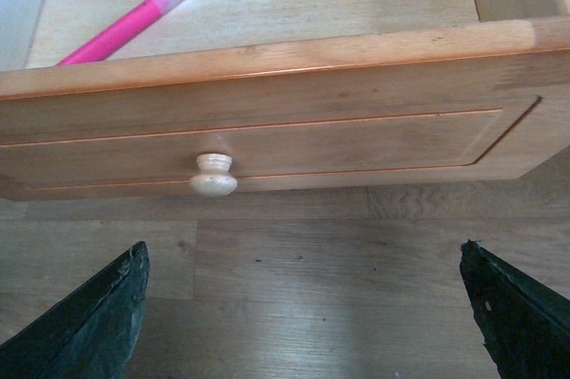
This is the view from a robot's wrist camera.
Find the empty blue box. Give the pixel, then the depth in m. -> not in the image
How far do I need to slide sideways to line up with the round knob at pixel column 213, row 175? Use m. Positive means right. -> -0.035
